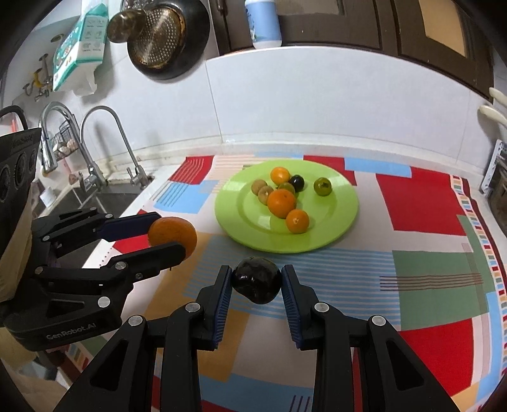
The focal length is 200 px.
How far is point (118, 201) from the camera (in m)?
0.447
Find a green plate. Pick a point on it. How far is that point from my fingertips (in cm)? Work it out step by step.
Where the fingertips would meet: pixel (258, 271), depth ≈ 12.9 cm
Green plate: pixel (245, 219), depth ≈ 28.0 cm
Forward = object depth - fingertip depth = 28.0 - 12.9 = 15.1 cm
Right of the fingertips ≈ -1.7 cm
Down from the fingertips ≈ -3.4 cm
Distance = √(forward² + right² + down²) = √(15.1² + (-1.7)² + (-3.4)²) = 15.6 cm
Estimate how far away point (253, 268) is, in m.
0.108
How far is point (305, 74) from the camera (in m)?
0.281
